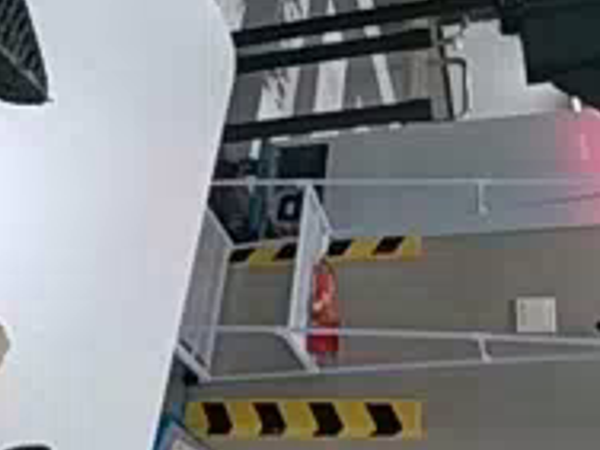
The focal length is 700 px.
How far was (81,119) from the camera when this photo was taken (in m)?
0.502

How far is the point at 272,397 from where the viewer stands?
7.378 ft

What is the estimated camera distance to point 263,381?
2.296 meters

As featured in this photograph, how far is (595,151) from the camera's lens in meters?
2.470

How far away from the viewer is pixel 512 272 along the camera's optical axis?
89.70 inches

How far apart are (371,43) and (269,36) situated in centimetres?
40.2

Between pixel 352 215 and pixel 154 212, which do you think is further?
pixel 352 215

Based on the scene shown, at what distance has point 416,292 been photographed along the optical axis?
233.9 centimetres

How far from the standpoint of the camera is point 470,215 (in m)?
2.439

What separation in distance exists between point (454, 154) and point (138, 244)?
2223 mm

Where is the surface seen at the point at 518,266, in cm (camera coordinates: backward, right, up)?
(-228.6, 73.1, -14.0)

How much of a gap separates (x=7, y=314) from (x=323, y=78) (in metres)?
4.104

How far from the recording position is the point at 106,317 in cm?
51.0

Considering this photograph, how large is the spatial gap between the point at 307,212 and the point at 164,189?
1623mm

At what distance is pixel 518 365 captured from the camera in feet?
6.850

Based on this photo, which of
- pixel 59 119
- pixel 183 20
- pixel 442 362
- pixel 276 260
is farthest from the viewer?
pixel 276 260

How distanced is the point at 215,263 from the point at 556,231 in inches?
46.72

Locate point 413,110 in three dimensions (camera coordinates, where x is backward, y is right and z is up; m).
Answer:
(-2.211, 0.360, 0.360)

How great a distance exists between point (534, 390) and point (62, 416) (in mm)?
1845

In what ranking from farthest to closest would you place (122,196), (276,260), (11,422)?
(276,260), (122,196), (11,422)

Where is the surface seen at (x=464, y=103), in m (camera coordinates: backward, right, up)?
(-8.916, 2.108, 1.539)

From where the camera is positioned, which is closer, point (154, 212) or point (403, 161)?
point (154, 212)

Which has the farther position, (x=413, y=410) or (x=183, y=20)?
(x=413, y=410)
